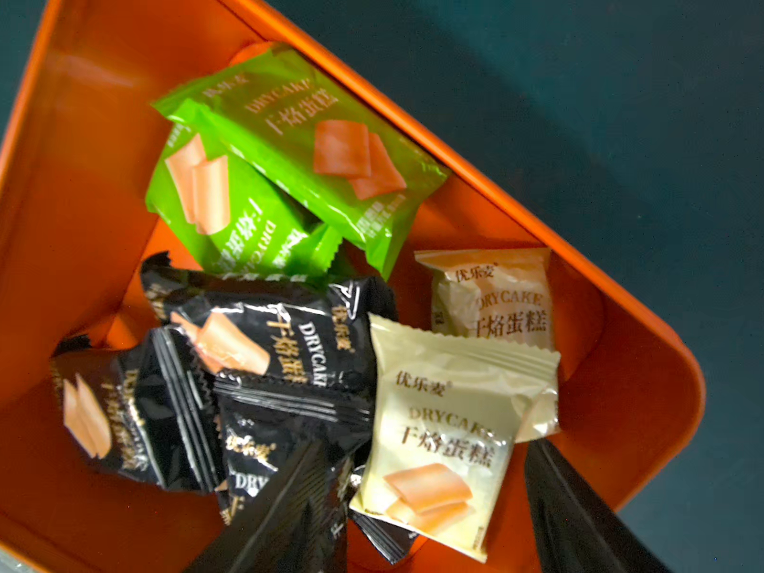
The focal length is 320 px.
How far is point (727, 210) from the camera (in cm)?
13.1
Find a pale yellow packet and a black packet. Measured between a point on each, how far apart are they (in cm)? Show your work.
Pale yellow packet: at (460, 388), depth ≈ 10.0 cm
Black packet: at (294, 329), depth ≈ 9.9 cm
Gap across the image ≈ 5.4 cm
Depth gap = 10.0 − 9.9 = 0.1 cm
Total distance = √(gap across the image² + depth gap²) = √(5.4² + 0.1²) = 5.4 cm
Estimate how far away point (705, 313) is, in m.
0.140
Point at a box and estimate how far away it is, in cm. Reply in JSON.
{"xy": [68, 229], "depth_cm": 11.0}
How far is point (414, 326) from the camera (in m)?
0.148
